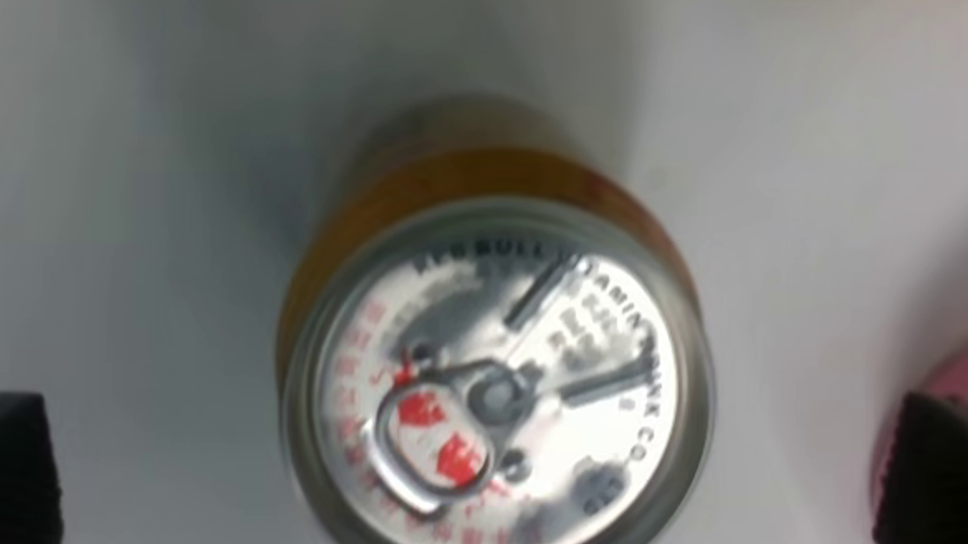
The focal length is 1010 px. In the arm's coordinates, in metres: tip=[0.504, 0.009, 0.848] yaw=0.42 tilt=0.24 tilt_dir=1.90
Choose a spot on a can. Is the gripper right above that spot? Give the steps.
Can: pixel (495, 384)
Where the gripper would land: (465, 417)
Error right in the picture ≈ 0.004 m
Error up in the picture ≈ 0.005 m
Picture right, in the arm's axes = (cos(yaw), sin(yaw)) = (cos(0.42), sin(0.42)) = (0.913, 0.408)
Picture up, in the arm's axes = (-sin(yaw), cos(yaw)) = (-0.408, 0.913)
Move = error right * picture right + error up * picture up = 0.004 * (0.913, 0.408) + 0.005 * (-0.408, 0.913) = (0.002, 0.006) m
Target = tip + move = (0.504, 0.009) + (0.002, 0.006) = (0.506, 0.015) m
Distance to move = sqrt(0.002^2 + 0.006^2) = 0.006 m
Lined up (within 0.02 m)? 0.006 < 0.02, so yes
